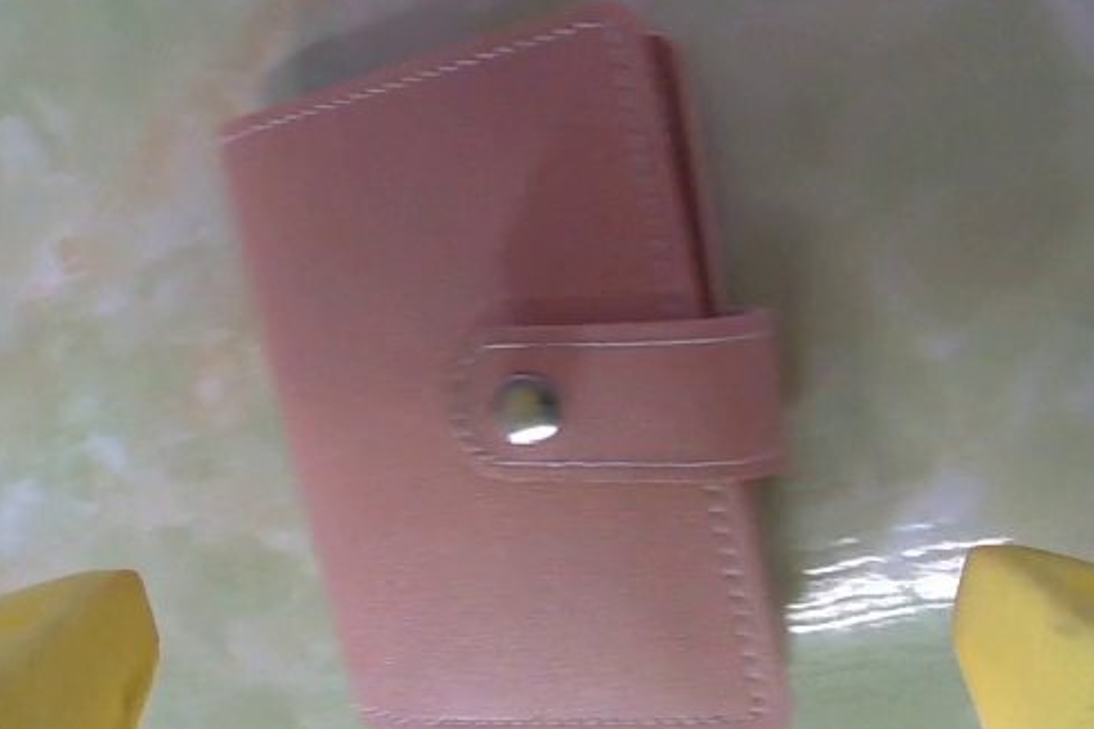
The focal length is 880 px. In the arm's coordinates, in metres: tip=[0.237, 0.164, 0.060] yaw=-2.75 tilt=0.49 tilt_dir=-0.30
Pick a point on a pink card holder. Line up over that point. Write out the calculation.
Pink card holder: pixel (532, 404)
Where the gripper would land: (632, 496)
Offset right in the image ≈ -0.013 m
Offset up in the image ≈ 0.013 m
Image right, in the arm's axes = (cos(yaw), sin(yaw)) = (cos(-2.75), sin(-2.75)) = (-0.924, -0.382)
Image up, in the arm's axes = (-sin(yaw), cos(yaw)) = (0.382, -0.924)
Move = offset right × image right + offset up × image up = -0.013 × (-0.924, -0.382) + 0.013 × (0.382, -0.924) = (0.017, -0.007) m
New position = tip + move = (0.237, 0.164) + (0.017, -0.007) = (0.254, 0.157) m
Distance to move = √(0.017² + (-0.007)²) = 0.018 m
Lined up to begin with (within 0.02 m)? 0.018 < 0.02, so yes
